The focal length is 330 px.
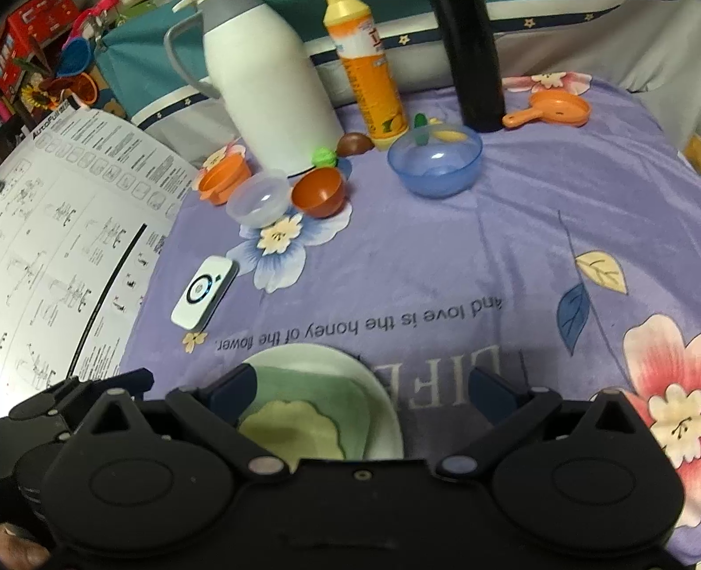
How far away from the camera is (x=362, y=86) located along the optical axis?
342 mm

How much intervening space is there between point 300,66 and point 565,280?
0.400m

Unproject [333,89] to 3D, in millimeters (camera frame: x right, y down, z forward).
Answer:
(-31, -324, 477)

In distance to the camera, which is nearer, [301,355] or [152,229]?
[301,355]

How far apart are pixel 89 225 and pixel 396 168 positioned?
0.546 meters

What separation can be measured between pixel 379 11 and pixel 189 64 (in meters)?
0.379

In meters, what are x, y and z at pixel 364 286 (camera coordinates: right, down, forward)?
(0.013, 0.001, 0.305)

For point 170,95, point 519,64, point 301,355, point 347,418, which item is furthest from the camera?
point 170,95

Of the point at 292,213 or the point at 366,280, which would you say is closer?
the point at 366,280

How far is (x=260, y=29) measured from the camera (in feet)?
1.012

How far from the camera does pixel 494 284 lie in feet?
0.837

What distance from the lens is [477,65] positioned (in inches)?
12.12

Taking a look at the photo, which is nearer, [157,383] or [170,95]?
[157,383]

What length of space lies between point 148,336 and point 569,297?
49.2 centimetres

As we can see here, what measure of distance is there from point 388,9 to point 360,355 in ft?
1.475

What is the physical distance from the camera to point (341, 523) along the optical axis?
4.2 cm

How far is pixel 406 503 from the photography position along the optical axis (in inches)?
1.80

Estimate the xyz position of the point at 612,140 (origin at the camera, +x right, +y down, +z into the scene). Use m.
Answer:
(0.331, -0.186, 0.287)

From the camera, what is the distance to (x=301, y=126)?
415mm

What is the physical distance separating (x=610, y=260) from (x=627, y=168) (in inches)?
6.03

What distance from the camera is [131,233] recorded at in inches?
20.09

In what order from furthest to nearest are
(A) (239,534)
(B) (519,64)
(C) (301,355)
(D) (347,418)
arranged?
1. (B) (519,64)
2. (C) (301,355)
3. (D) (347,418)
4. (A) (239,534)

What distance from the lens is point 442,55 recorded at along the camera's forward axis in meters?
0.380
